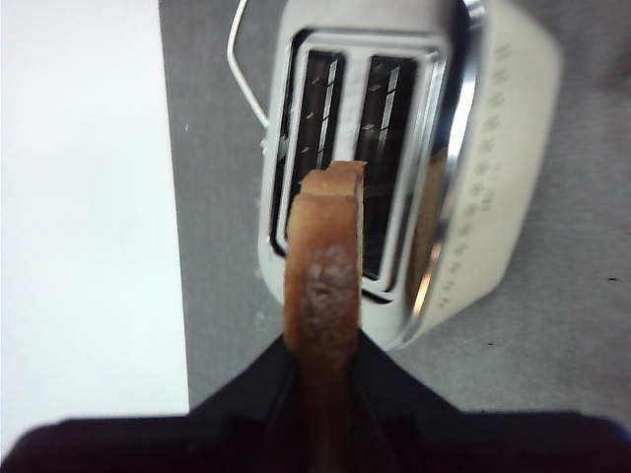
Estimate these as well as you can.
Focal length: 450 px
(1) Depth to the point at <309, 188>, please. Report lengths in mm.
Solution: about 112 millimeters
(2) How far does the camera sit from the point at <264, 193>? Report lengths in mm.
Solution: about 354 millimeters
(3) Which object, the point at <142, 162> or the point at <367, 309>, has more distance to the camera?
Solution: the point at <142, 162>
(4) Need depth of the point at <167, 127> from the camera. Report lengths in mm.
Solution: about 712 millimeters
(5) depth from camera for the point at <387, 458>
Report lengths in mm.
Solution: about 75 millimeters
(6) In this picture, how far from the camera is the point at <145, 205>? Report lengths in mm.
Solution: about 717 millimeters
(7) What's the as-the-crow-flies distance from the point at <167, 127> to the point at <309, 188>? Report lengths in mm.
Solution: about 667 millimeters
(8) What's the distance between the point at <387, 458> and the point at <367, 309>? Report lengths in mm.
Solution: about 230 millimeters
